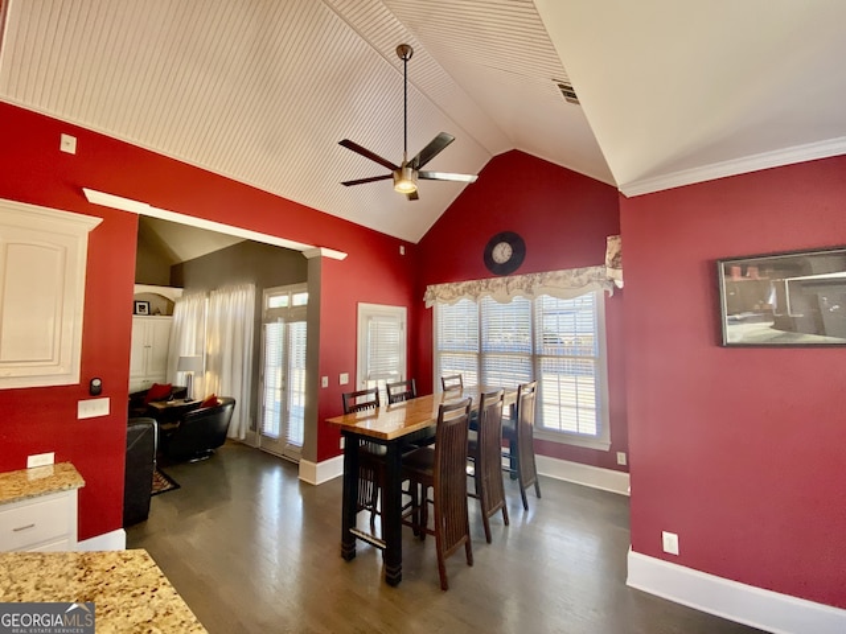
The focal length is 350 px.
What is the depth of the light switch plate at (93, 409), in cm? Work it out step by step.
Endpoints: (77, 410), (110, 406)
Physical size: about 23.0 cm
Apparent size = sqrt((110 - 77)^2 + (410 - 406)^2) = 33 px
Distance = focal length * physical size / apparent size = 350 * 23.0 / 33 = 243.9 cm
